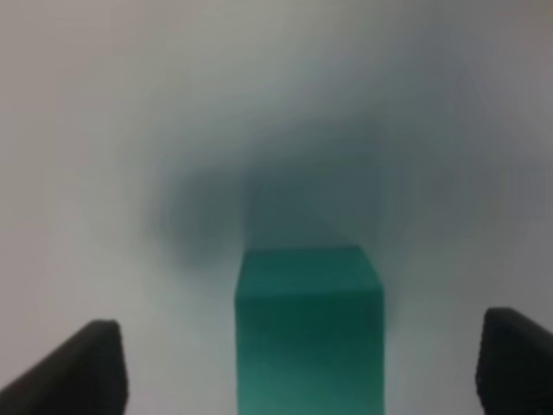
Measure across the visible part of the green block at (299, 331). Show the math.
True span ~ 3.6 cm
Endpoints: (237, 331), (383, 331)
Span in pixels = 383 - 237 = 146 px
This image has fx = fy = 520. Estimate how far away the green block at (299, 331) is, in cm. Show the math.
Depth = focal length * true span / span in pixels = 520 * 3.6 / 146 = 12.8 cm
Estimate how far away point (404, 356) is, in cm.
17.3
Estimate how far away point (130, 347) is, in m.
0.171
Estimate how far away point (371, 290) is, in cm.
13.0
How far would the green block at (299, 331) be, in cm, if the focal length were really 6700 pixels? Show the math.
Depth = focal length * true span / span in pixels = 6700 * 3.6 / 146 = 165.2 cm
